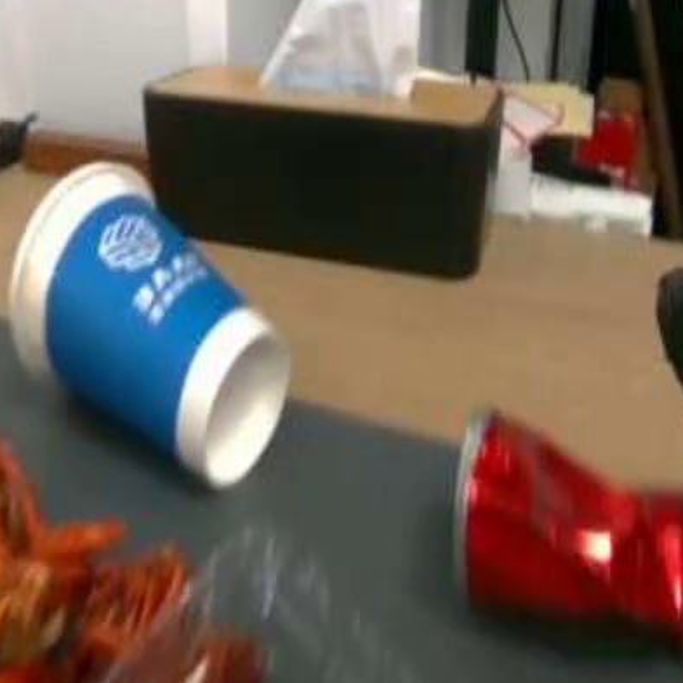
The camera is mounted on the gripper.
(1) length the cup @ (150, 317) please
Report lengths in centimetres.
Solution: 13.3
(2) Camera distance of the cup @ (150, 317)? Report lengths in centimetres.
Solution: 36.0
